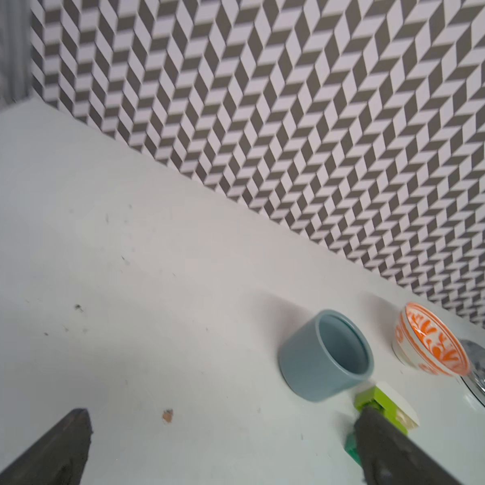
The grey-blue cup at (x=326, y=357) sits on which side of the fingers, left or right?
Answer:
right
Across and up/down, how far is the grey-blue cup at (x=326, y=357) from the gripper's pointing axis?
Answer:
right: 0.115 metres, down: 0.111 metres
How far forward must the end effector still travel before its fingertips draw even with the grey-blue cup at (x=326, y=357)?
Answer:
0.135 metres
